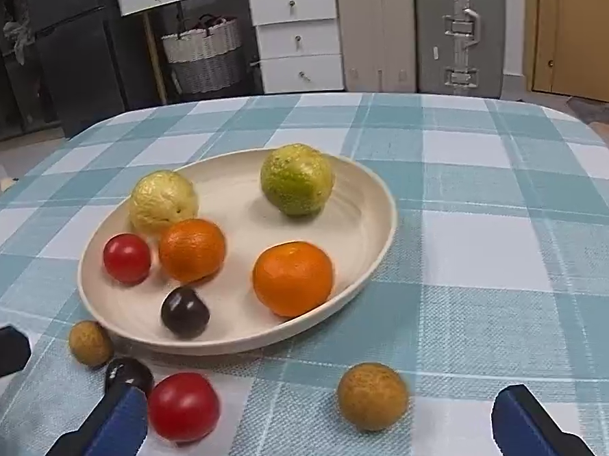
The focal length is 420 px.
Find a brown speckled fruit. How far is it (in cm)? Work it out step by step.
Location: (370, 391)
Endpoints: (346, 371), (396, 420)
Apparent size = √((396 - 346)² + (420 - 371)²) = 70 px
Physical size ≈ 2.8 cm
Depth = focal length × physical size / apparent size = 420 × 2.8 / 70 = 16.8 cm
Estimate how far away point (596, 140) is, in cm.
37.4
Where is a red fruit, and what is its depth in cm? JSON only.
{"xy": [184, 407], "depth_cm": 15.5}
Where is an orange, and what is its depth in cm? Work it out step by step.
Location: (291, 274)
Endpoints: (257, 295), (329, 259)
Apparent size = √((329 - 257)² + (295 - 259)²) = 80 px
Physical size ≈ 4.0 cm
Depth = focal length × physical size / apparent size = 420 × 4.0 / 80 = 21.0 cm
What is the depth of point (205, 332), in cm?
21.3
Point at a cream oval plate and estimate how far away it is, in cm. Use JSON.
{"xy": [355, 224], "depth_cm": 27.2}
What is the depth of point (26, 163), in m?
2.308
